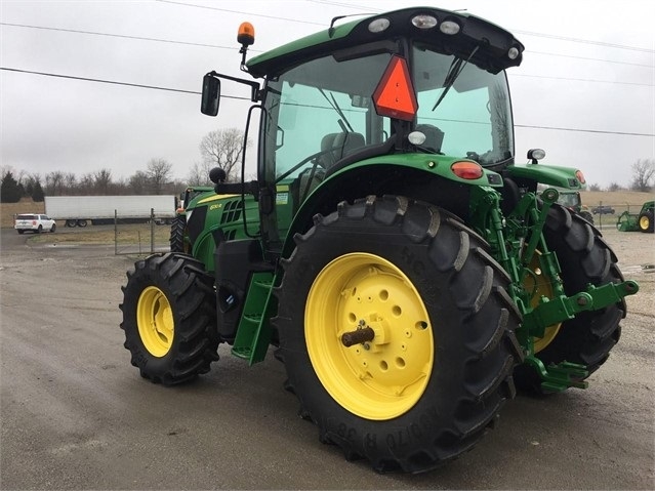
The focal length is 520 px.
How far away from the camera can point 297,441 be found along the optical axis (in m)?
3.37

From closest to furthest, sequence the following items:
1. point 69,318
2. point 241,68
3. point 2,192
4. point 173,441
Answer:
point 173,441
point 241,68
point 69,318
point 2,192

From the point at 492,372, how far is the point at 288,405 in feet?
6.39

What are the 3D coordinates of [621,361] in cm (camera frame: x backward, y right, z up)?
(-504, 285, -112)

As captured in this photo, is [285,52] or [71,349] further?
[71,349]

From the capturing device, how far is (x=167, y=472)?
3018 millimetres

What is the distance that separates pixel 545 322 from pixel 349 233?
1.25 m

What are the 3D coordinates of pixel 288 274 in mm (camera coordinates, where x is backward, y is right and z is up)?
(-3285, -246, -181)

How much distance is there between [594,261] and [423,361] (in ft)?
5.79

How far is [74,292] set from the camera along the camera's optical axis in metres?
10.3

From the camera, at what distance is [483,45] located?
11.6 ft

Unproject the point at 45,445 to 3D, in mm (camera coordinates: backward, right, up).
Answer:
(-3398, -1839, -1304)

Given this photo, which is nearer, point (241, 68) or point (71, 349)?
point (241, 68)

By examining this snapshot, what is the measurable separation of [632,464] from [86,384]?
4204 mm

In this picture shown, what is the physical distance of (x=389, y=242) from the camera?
2.82 metres

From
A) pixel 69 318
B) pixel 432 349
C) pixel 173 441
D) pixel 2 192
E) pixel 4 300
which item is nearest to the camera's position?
pixel 432 349

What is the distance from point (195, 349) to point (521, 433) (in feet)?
8.51

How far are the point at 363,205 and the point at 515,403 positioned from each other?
7.04 ft

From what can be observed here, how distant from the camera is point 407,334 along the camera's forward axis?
2936 mm

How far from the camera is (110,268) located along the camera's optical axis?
49.5 ft

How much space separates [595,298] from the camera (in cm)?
298

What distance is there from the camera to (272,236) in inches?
167

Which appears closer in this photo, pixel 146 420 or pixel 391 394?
pixel 391 394
